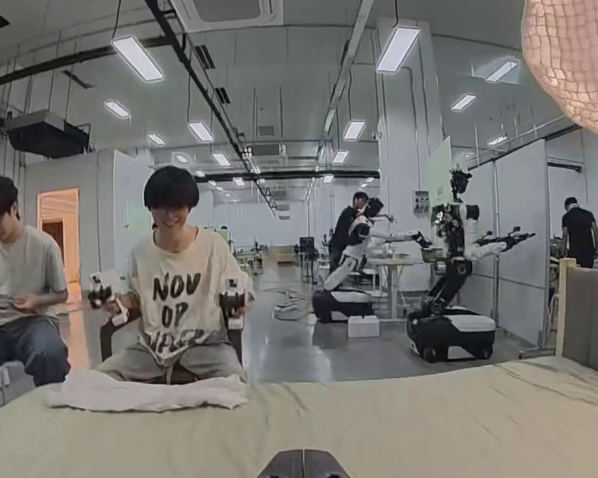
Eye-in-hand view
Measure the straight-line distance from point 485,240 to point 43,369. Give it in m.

3.01

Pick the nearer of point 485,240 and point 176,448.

point 176,448

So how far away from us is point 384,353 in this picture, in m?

3.07

